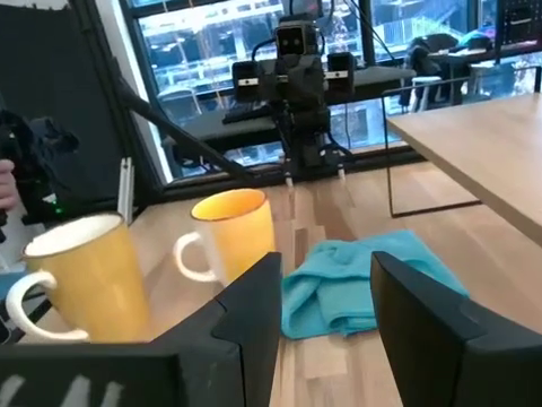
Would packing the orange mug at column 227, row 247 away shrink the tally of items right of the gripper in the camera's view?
no
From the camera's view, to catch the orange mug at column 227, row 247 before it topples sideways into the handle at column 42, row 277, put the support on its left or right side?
left
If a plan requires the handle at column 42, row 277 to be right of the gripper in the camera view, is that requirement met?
no
